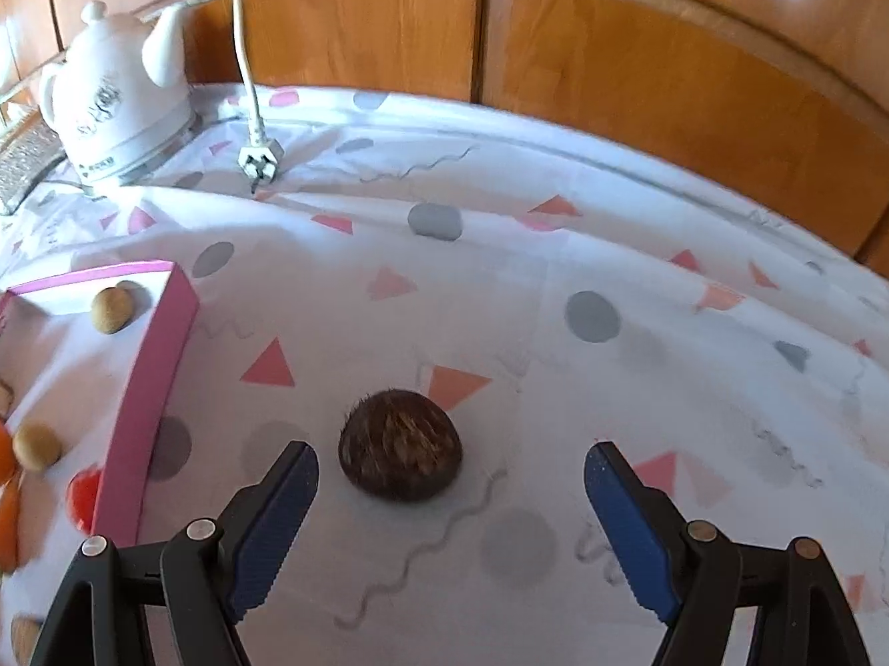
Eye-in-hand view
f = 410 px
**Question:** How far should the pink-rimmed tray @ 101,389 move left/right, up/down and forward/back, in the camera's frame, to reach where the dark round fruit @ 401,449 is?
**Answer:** right: 164 mm, down: 11 mm, back: 16 mm

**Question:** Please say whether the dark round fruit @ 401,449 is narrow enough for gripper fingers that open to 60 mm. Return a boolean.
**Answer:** true

